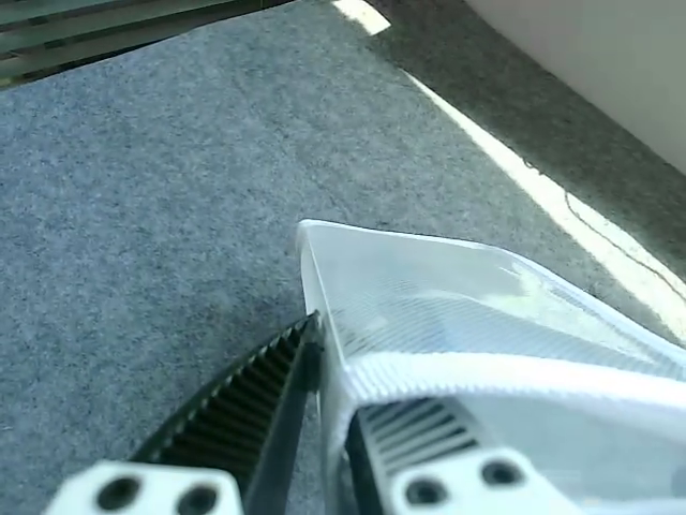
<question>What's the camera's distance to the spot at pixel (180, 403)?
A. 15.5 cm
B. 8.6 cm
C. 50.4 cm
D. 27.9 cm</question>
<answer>D. 27.9 cm</answer>
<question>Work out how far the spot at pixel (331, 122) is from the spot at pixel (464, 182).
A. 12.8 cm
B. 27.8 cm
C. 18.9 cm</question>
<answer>A. 12.8 cm</answer>
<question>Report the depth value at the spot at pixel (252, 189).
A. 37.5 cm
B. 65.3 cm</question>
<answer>A. 37.5 cm</answer>
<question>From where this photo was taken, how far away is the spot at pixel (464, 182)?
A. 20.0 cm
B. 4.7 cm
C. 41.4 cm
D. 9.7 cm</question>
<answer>C. 41.4 cm</answer>
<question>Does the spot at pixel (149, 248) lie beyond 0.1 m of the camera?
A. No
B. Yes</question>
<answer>B. Yes</answer>
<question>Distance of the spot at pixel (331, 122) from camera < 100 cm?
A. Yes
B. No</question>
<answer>A. Yes</answer>
